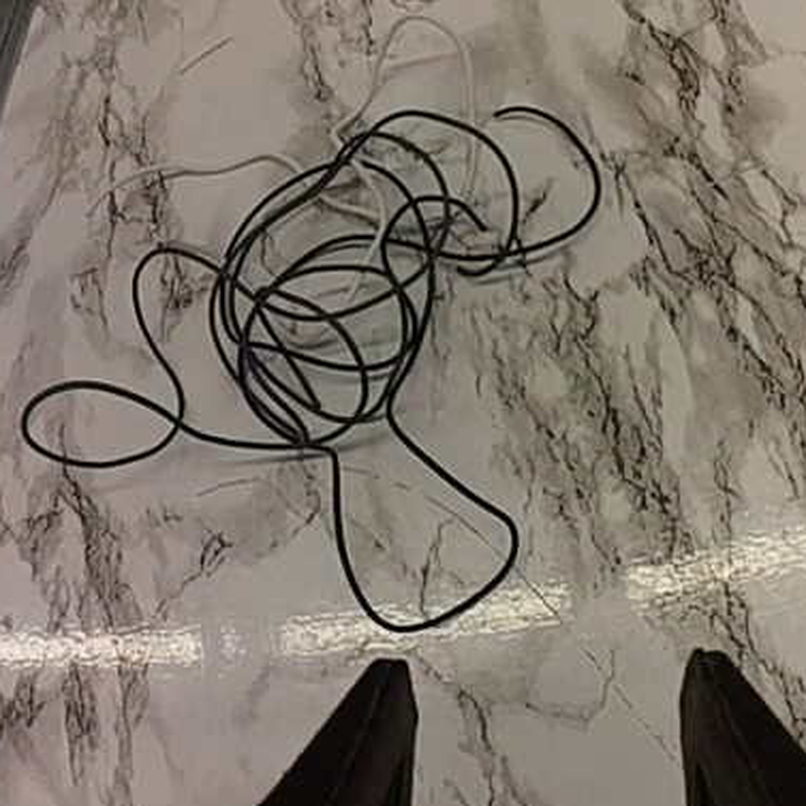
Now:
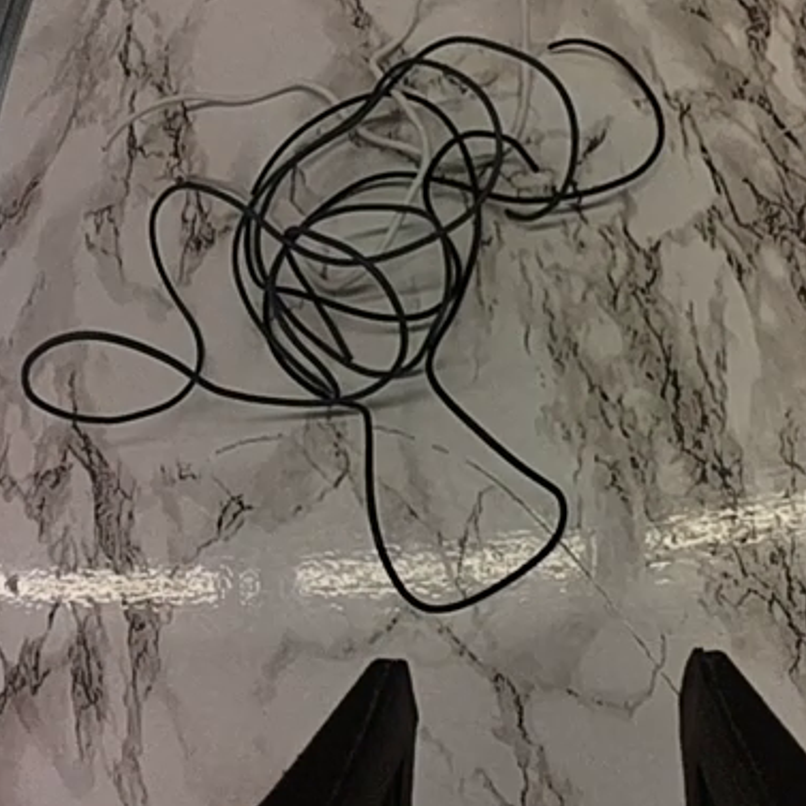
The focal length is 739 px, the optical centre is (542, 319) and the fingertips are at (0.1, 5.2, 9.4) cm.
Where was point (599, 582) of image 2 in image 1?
[551, 603]
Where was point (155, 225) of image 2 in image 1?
[137, 286]
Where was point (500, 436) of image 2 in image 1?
[456, 473]
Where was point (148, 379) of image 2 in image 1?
[134, 426]
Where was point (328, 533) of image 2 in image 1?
[302, 566]
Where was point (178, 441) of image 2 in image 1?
[162, 485]
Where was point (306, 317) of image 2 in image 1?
[277, 369]
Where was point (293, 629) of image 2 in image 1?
[272, 656]
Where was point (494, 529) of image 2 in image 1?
[454, 557]
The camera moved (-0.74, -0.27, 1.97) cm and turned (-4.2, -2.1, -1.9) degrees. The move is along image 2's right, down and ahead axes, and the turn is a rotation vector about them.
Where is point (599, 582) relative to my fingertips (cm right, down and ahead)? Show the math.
In image 1: (551, 603)
Lens distortion: too large to triangulate
Estimated depth ≈ 18.0 cm
Right of the camera ≈ 1.5 cm
Down from the camera ≈ 6.7 cm
From the fingertips = (right, down, depth) - fingertips = (1.5, 6.7, 18.0) - (0.1, 5.2, 9.4) = (1.4, 1.5, 8.6) cm
Would the fingertips close on that exact spot? no
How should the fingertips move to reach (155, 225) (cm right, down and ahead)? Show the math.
In image 1: (137, 286)
Lens distortion: too large to triangulate
Estimated depth ≈ 22.6 cm
Right of the camera ≈ -13.2 cm
Down from the camera ≈ -3.2 cm
From the fingertips = (right, down, depth) - fingertips = (-13.2, -3.2, 22.6) - (0.1, 5.2, 9.4) = (-13.3, -8.4, 13.2) cm
Would the fingertips close on that exact spot? no
